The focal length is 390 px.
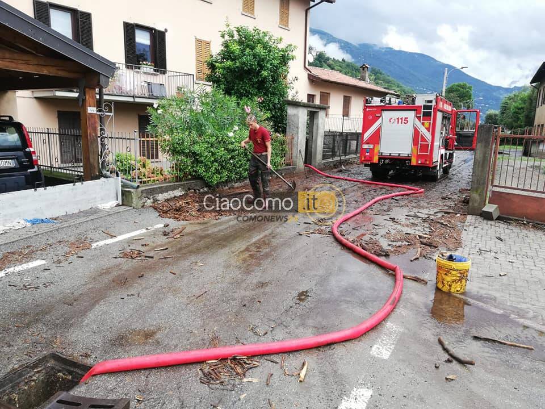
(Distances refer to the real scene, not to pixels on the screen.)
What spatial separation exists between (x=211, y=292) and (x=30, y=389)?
1948 millimetres

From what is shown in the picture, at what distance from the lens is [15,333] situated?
11.4 feet

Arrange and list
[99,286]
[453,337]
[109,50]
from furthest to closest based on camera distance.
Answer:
1. [109,50]
2. [99,286]
3. [453,337]

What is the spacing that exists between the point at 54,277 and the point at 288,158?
32.6ft

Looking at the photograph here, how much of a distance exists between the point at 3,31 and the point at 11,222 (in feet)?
9.91

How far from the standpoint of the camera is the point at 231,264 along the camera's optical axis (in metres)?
5.30

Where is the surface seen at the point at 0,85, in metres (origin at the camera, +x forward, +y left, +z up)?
(9.79, 6.85, 3.00)

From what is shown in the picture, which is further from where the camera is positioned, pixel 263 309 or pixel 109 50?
pixel 109 50

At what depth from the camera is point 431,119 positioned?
39.8 ft

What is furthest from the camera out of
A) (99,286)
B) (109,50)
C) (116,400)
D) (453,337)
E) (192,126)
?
(109,50)

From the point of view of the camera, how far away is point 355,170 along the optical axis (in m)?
16.7

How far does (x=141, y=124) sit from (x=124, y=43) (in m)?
3.31

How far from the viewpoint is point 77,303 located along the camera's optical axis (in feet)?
13.4

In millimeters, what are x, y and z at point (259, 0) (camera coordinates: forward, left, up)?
(20547, 706, 10771)

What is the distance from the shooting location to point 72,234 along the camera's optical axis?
624 centimetres

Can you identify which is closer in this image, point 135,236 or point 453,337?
point 453,337

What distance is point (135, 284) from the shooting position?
459 cm

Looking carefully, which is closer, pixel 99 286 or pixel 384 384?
pixel 384 384

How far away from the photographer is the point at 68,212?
285 inches

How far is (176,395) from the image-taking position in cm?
278

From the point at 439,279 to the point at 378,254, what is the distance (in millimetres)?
1211

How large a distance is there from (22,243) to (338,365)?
195 inches

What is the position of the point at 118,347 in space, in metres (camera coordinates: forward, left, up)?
(3.33, 1.32, -1.22)
